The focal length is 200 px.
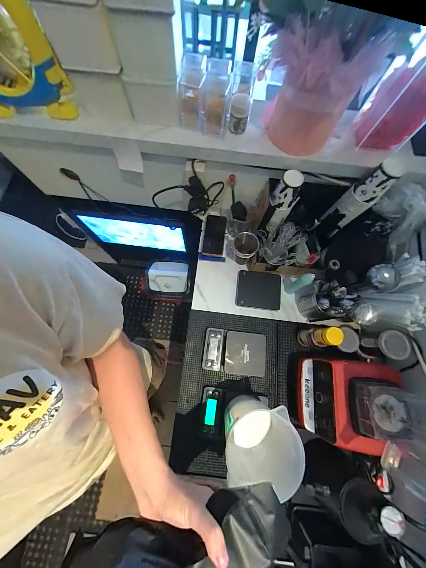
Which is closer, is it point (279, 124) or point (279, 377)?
point (279, 124)

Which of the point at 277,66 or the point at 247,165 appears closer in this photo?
the point at 277,66

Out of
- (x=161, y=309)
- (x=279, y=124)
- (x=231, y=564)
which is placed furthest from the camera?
(x=161, y=309)

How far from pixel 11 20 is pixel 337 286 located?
93.8 centimetres

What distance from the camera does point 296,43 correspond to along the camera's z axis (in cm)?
35.5

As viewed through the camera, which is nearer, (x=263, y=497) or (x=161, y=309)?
(x=263, y=497)

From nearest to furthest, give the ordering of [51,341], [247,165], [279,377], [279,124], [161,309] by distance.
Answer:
1. [51,341]
2. [279,124]
3. [247,165]
4. [279,377]
5. [161,309]

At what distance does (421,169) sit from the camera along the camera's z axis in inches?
19.78

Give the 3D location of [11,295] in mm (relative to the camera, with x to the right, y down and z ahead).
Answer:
(-156, 9, 154)

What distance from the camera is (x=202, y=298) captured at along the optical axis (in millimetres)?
724

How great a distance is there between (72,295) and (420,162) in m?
0.79

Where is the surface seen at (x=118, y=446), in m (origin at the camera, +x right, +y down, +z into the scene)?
(-0.151, 0.257, 0.325)

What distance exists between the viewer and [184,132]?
0.50m

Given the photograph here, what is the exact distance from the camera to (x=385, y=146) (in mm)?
495

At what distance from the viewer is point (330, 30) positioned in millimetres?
333

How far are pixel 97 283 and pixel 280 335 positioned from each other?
58.2 cm

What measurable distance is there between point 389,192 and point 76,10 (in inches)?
28.72

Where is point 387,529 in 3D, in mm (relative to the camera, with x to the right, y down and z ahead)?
(322, 454, 393)

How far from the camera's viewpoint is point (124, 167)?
1.878ft

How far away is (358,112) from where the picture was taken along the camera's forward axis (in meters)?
0.52

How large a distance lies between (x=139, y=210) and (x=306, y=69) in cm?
63.4

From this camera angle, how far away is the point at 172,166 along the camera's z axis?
56.7 centimetres

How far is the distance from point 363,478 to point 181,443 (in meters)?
0.60
